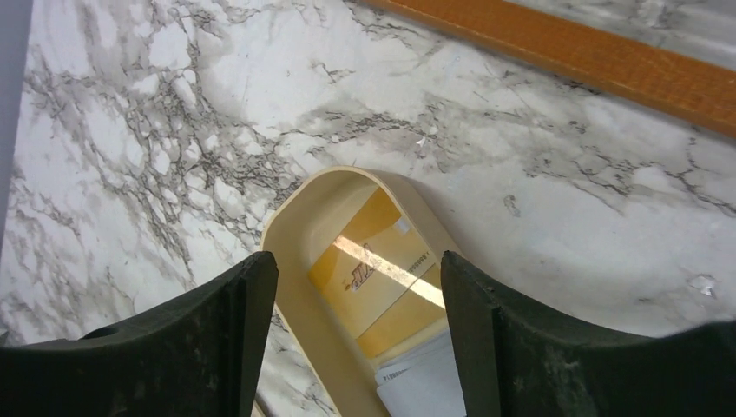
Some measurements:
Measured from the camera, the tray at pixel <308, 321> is 23 cm away.
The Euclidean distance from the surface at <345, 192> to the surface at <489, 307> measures 15 cm.
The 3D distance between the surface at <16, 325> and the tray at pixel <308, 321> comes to 54 cm.
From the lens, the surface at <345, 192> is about 23 cm away.
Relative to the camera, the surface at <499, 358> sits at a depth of 8 cm.
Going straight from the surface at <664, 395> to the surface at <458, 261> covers 9 cm.
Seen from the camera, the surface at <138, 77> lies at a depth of 35 cm.
